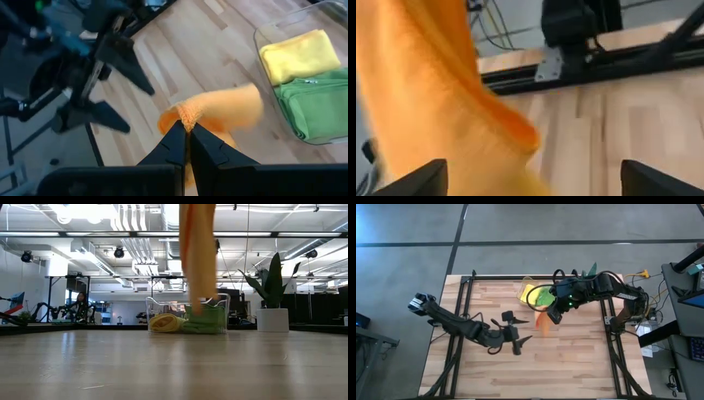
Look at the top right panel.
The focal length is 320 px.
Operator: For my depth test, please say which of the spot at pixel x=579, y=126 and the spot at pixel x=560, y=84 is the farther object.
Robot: The spot at pixel x=560, y=84
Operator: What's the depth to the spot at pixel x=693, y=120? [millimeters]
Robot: 469 millimetres
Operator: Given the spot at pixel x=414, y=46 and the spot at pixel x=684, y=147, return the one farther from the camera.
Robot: The spot at pixel x=684, y=147
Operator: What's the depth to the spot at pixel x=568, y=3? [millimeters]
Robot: 529 millimetres
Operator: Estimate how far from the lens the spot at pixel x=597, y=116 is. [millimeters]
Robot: 538 millimetres
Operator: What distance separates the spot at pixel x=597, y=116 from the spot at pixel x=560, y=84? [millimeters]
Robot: 124 millimetres
